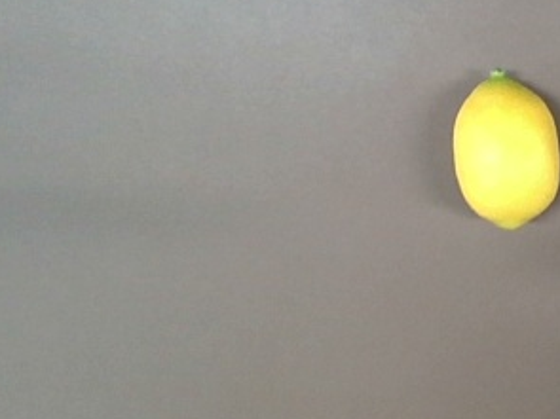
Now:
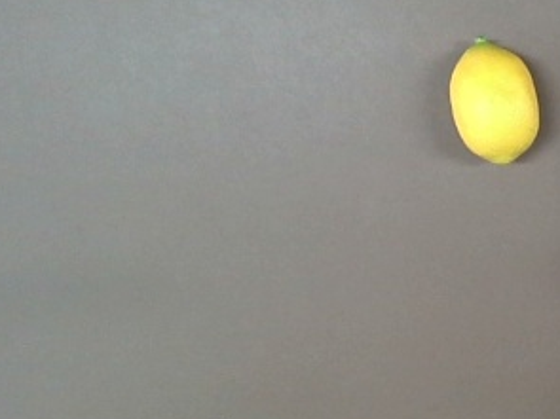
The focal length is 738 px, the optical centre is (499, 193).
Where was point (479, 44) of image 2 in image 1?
[495, 79]
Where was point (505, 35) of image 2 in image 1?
[529, 67]
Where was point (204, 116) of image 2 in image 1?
[155, 126]
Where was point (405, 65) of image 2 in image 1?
[403, 90]
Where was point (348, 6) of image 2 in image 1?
[340, 11]
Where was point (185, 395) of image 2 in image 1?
out of view
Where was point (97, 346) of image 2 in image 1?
[14, 378]
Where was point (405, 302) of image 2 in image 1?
[377, 367]
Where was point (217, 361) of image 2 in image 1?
[152, 410]
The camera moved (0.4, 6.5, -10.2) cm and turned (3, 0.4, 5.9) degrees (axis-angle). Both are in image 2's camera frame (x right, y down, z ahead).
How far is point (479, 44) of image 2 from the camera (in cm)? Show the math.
In image 1: (495, 79)
Lens distortion: small
With the camera's turn undone = (495, 79) rotated by (-3, -0.4, -5.9) degrees = (480, 119)
Shift in y = 119 − 44 = 75 px
Pixels from centre = 119 − 193 = -74 px
Depth = (focal length × move down − pixels from centre × move ahead) / shift = (738 × 6.5 − (-74) × (-10.2)) / 75 = (4797 − 754.8) / 75 = 4042.2 / 75 = 53.9 cm
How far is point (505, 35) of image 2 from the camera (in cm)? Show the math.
In image 1: (529, 67)
Lens distortion: small
With the camera's turn undone = (529, 67) rotated by (-3, -0.4, -5.9) degrees = (513, 104)
Shift in y = 104 − 35 = 69 px
Pixels from centre = 104 − 193 = -89 px
Depth = (focal length × move down − pixels from centre × move ahead) / shift = (738 × 6.5 − (-89) × (-10.2)) / 69 = (4797 − 907.8) / 69 = 3889.2 / 69 = 56.4 cm
